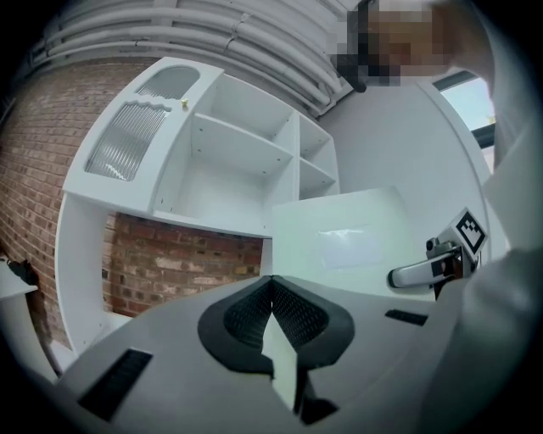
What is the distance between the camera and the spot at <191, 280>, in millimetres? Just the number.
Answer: 493
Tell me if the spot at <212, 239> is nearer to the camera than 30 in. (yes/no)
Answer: yes
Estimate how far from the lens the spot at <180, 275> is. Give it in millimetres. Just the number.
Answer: 472
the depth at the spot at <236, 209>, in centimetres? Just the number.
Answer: 58.3
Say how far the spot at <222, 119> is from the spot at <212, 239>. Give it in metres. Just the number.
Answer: 0.640
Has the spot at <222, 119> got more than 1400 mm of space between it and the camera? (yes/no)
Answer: no
